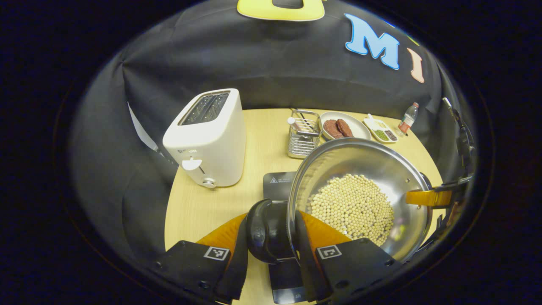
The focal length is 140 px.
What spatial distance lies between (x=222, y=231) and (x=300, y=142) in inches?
11.32

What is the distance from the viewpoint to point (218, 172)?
23.9 centimetres

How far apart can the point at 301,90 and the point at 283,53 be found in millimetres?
187

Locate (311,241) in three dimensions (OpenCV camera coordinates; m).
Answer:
(0.031, 0.075, 0.078)

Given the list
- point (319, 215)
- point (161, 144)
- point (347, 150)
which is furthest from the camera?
point (161, 144)

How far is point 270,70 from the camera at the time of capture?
39.3 cm

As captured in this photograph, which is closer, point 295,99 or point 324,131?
point 324,131

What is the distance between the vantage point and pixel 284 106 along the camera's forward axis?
53.4 centimetres

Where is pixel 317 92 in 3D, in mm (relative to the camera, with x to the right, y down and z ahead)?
(189, -283, 476)

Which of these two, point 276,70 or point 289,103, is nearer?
point 276,70

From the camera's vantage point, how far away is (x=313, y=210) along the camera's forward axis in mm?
185

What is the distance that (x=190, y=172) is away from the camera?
219mm

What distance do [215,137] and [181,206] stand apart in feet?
0.766

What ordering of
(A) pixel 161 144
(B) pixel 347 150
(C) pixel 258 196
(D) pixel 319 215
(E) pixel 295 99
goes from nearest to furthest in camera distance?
1. (D) pixel 319 215
2. (B) pixel 347 150
3. (C) pixel 258 196
4. (E) pixel 295 99
5. (A) pixel 161 144

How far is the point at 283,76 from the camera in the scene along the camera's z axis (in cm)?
41.6

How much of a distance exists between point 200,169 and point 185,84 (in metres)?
0.428

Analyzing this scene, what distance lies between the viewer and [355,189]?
8.17 inches

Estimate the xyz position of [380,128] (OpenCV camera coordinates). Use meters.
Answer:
(0.506, -0.136, 0.466)

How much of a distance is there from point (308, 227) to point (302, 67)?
52.0cm

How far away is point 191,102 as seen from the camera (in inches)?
10.12

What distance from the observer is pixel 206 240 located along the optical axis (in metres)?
0.077

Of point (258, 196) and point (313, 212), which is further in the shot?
point (258, 196)

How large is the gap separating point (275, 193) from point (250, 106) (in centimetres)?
42.5
